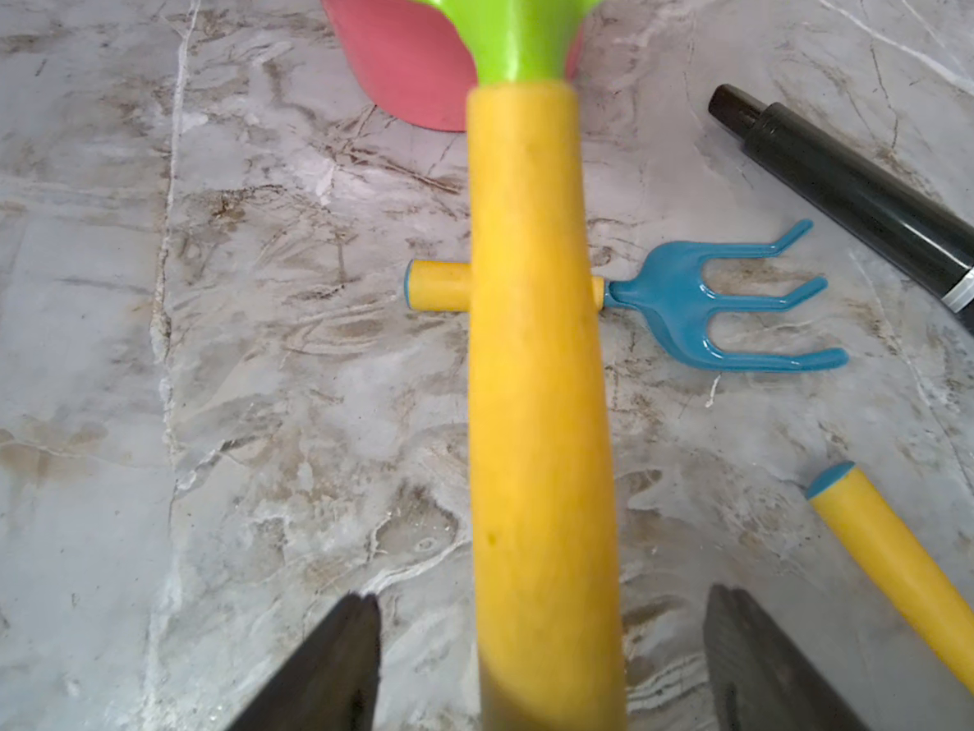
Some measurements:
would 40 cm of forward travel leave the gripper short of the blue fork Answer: no
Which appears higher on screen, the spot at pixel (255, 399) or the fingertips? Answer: the spot at pixel (255, 399)
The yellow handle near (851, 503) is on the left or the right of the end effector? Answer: right
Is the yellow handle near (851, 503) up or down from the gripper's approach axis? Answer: down
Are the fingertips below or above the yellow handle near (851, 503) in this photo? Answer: below
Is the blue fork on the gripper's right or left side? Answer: right
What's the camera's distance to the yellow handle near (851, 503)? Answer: 22.6 cm
